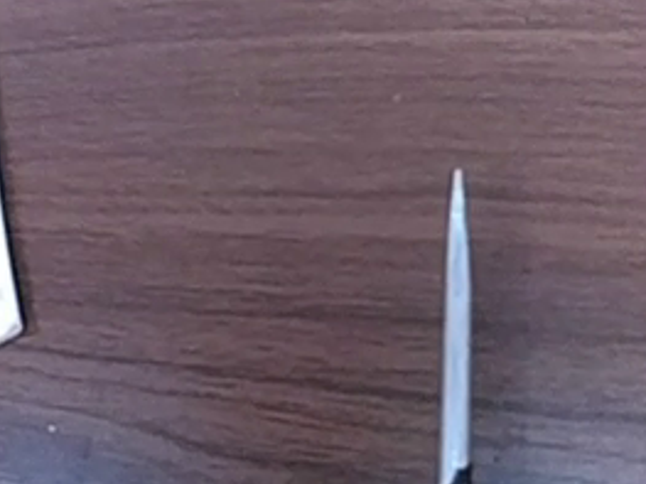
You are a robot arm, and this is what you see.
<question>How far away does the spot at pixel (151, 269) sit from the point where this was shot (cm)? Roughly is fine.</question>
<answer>14 cm</answer>
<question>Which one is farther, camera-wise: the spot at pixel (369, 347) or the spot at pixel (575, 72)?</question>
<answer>the spot at pixel (575, 72)</answer>
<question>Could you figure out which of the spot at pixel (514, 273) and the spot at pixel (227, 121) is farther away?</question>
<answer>the spot at pixel (227, 121)</answer>
